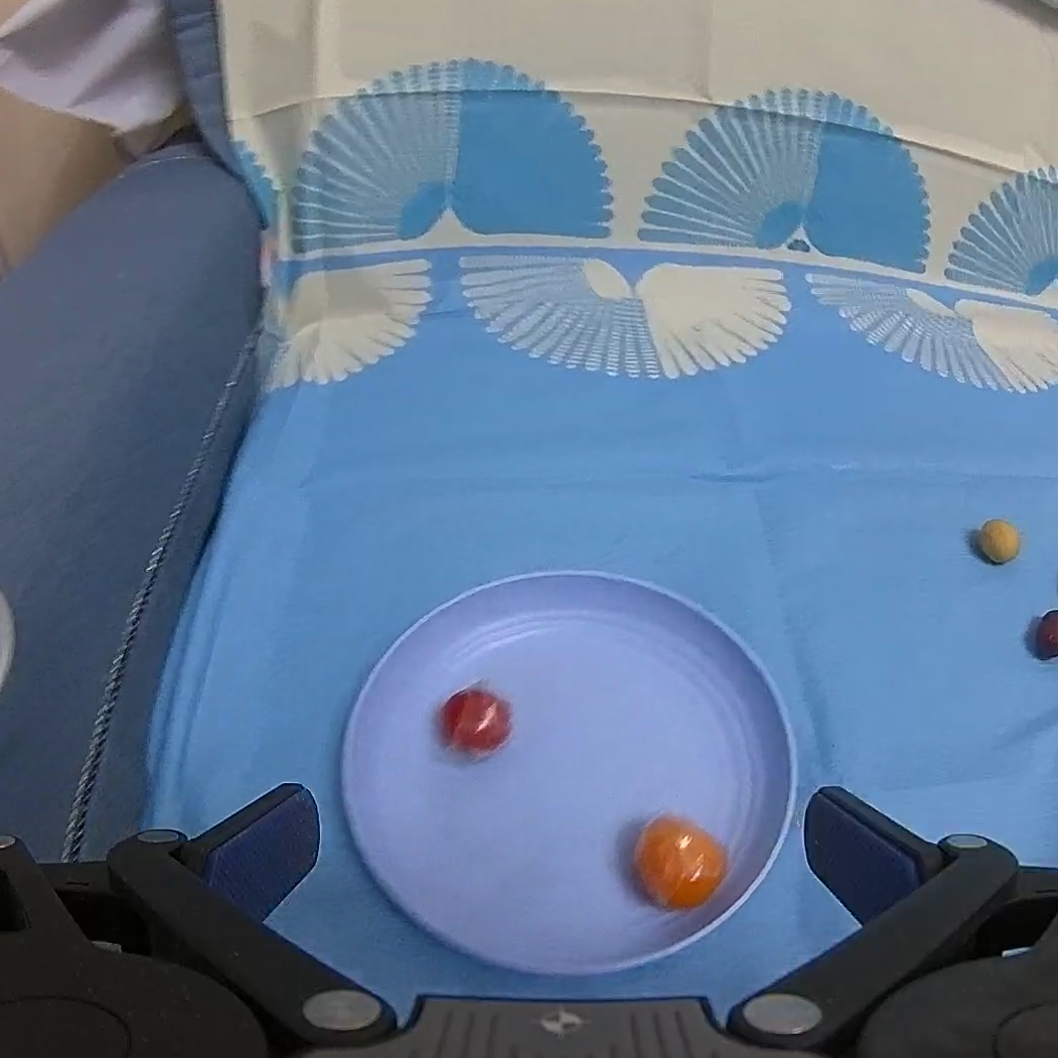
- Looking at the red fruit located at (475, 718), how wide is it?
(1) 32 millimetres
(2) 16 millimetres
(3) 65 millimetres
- (1) 32 millimetres
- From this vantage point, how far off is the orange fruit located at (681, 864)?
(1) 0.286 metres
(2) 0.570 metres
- (1) 0.286 metres
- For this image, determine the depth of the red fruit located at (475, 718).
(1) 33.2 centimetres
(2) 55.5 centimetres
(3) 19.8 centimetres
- (1) 33.2 centimetres
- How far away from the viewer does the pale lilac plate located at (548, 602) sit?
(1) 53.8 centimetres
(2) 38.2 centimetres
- (2) 38.2 centimetres
